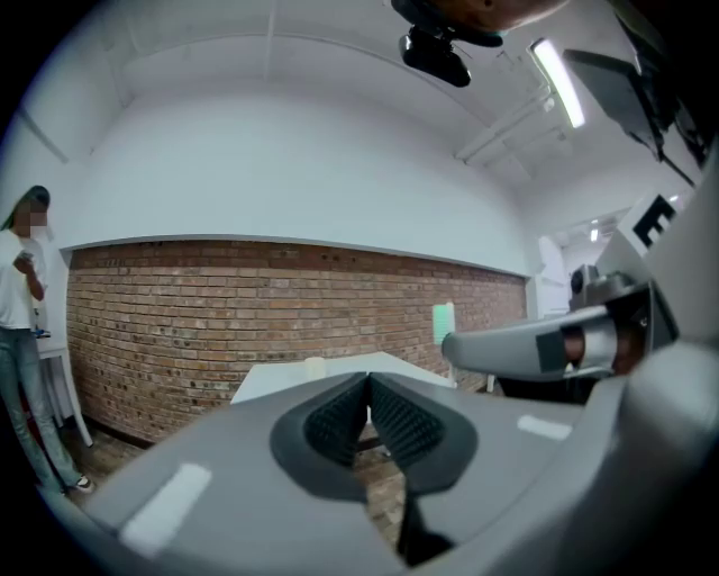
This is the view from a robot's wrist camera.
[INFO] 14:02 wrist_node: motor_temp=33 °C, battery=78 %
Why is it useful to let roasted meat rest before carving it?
Resting helps the meat keep its juices when it is cut.
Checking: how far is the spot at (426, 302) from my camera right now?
1282 mm
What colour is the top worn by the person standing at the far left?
The person at the far left is wearing a white top.
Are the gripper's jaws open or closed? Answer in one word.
Closed
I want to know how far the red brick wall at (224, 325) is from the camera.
756 mm
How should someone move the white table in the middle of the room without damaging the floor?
Clear the top first, then lift it from both ends instead of dragging it.
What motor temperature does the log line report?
33 °C
